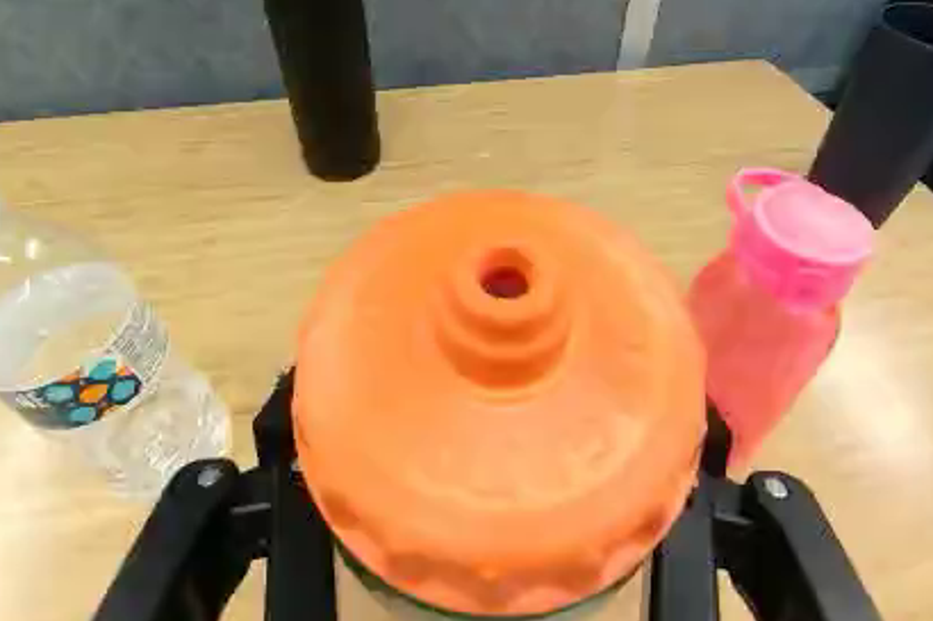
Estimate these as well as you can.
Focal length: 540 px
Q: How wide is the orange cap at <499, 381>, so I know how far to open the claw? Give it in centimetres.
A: 6.3 cm.
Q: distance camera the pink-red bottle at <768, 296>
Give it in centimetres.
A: 21.5 cm.
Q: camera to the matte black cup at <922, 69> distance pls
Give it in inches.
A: 14.1 in.
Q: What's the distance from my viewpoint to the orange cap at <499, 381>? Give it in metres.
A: 0.076 m.
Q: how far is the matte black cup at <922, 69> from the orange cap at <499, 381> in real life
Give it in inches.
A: 16.6 in.
